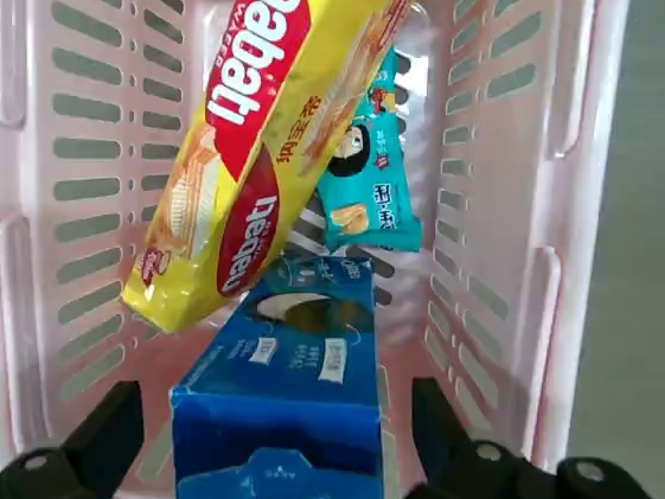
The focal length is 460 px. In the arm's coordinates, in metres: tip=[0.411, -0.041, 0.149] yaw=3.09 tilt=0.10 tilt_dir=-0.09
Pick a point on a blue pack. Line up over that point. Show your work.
Blue pack: at (281, 391)
Where the gripper would land: (280, 382)
Offset right in the image ≈ 0.005 m
Offset up in the image ≈ 0.009 m
Image right, in the arm's axes = (cos(yaw), sin(yaw)) = (cos(3.09), sin(3.09)) = (-0.999, 0.052)
Image up, in the arm's axes = (-sin(yaw), cos(yaw)) = (-0.052, -0.999)
Move = offset right · image right + offset up · image up = 0.005 · (-0.999, 0.052) + 0.009 · (-0.052, -0.999) = (-0.005, -0.009) m
Target = tip + move = (0.411, -0.041) + (-0.005, -0.009) = (0.406, -0.050) m
Distance to move = √((-0.005)² + (-0.009)²) = 0.010 m
Already lined up (within 0.02 m)? 0.010 < 0.02, so yes
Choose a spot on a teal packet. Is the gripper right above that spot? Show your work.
Teal packet: at (371, 178)
Where the gripper would land: (280, 382)
Offset right in the image ≈ 0.034 m
Offset up in the image ≈ 0.066 m
Image right, in the arm's axes = (cos(yaw), sin(yaw)) = (cos(3.09), sin(3.09)) = (-0.999, 0.052)
Image up, in the arm's axes = (-sin(yaw), cos(yaw)) = (-0.052, -0.999)
Move = offset right · image right + offset up · image up = 0.034 · (-0.999, 0.052) + 0.066 · (-0.052, -0.999) = (-0.037, -0.064) m
Target = tip + move = (0.411, -0.041) + (-0.037, -0.064) = (0.374, -0.105) m
Distance to move = √((-0.037)² + (-0.064)²) = 0.074 m
Lined up (within 0.02 m)? 0.074 ≥ 0.02, so no
